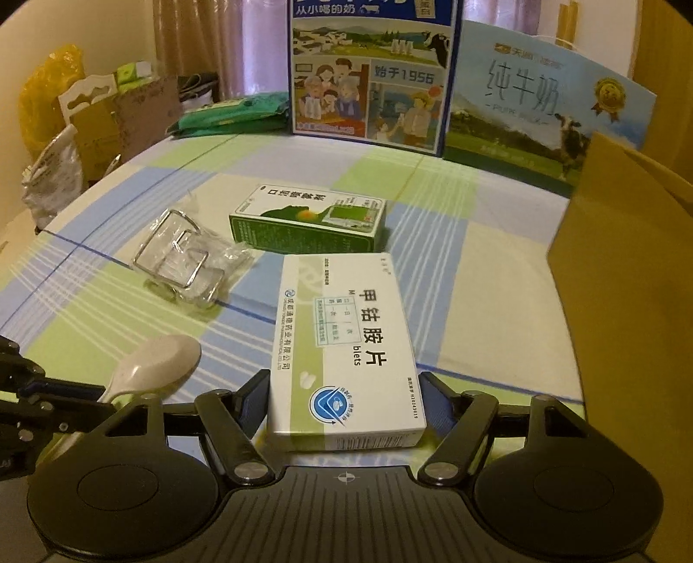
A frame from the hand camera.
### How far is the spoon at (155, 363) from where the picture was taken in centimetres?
16.4

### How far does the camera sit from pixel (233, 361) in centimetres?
18.4

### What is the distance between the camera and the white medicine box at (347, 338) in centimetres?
15.1

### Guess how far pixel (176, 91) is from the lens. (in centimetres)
97.6

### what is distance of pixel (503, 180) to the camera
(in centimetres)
36.4

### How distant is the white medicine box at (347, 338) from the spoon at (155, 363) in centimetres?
11.3

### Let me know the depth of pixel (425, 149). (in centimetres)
39.6

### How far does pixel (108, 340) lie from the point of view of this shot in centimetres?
18.7

